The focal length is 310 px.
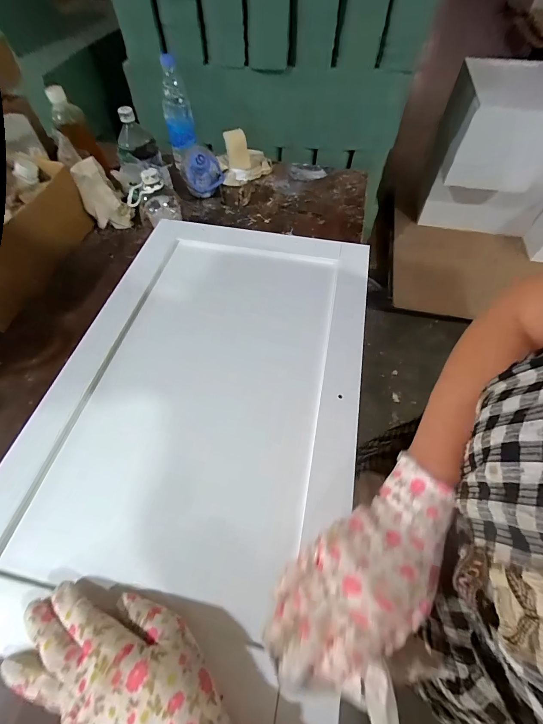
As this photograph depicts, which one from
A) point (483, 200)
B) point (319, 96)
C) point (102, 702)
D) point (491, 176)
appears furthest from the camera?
point (483, 200)

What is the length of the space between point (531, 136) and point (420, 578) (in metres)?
1.563

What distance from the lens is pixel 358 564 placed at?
0.764 ft

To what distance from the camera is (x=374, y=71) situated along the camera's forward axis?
3.134 feet

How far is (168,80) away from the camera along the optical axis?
0.644 metres

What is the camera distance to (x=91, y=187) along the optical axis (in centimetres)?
57.8

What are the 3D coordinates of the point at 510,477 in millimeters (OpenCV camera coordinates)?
(146, 71, 191)

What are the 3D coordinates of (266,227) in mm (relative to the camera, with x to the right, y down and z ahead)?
(-10, -284, 660)

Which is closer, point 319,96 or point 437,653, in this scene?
point 437,653

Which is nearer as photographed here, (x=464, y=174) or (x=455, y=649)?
(x=455, y=649)

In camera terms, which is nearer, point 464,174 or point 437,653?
point 437,653

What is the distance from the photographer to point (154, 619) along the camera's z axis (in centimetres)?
23.7

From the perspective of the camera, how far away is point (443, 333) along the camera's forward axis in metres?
1.405

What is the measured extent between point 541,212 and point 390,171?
0.730 metres

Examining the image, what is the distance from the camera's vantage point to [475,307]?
4.323 ft

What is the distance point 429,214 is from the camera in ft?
5.253

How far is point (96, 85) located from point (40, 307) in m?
0.974

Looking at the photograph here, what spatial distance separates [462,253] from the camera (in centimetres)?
131.7

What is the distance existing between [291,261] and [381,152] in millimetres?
1148

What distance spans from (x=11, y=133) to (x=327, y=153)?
1.021m

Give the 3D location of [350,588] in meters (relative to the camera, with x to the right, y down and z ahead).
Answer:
(0.057, 0.163, 0.225)

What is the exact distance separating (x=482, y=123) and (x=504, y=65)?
0.333m

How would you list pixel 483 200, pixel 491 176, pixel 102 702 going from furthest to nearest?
pixel 483 200
pixel 491 176
pixel 102 702
